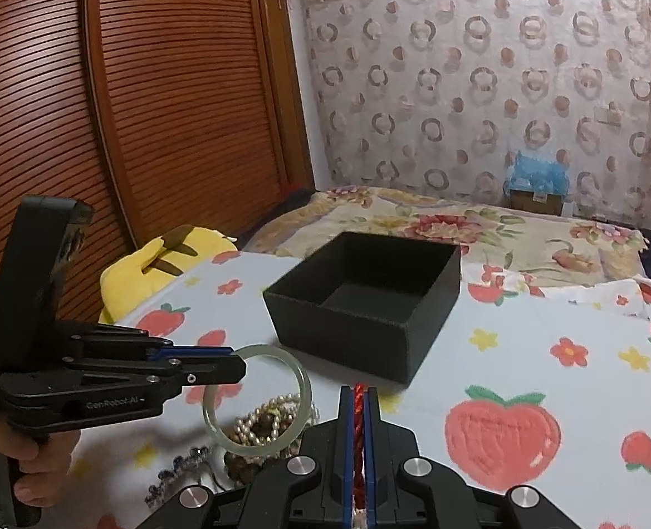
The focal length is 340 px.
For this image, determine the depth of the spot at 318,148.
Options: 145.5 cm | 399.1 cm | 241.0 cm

241.0 cm

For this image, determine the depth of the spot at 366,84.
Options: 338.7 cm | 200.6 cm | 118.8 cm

200.6 cm

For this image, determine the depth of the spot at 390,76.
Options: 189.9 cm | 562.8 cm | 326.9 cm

189.9 cm

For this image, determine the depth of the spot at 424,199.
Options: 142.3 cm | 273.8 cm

142.3 cm

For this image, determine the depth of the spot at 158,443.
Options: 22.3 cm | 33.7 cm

22.3 cm

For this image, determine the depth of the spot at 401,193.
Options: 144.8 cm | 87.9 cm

144.8 cm

